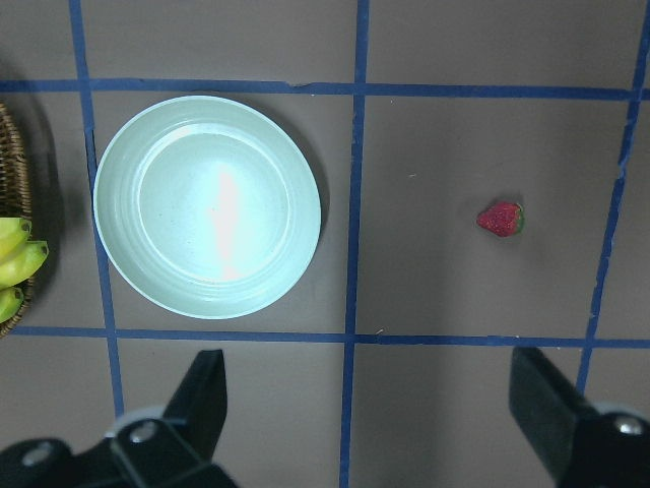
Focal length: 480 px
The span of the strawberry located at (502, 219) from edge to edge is 40 millimetres.
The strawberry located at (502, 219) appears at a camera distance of 412 millimetres.
